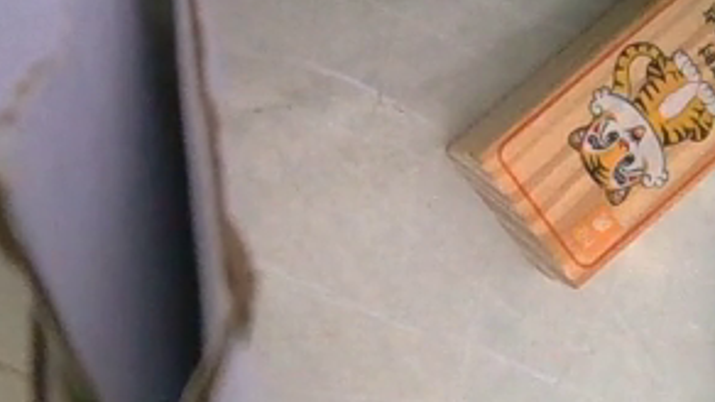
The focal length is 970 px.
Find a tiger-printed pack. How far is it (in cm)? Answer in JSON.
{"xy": [601, 140], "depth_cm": 15.6}
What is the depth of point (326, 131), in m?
0.16
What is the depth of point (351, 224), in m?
0.17
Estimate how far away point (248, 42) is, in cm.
16.0
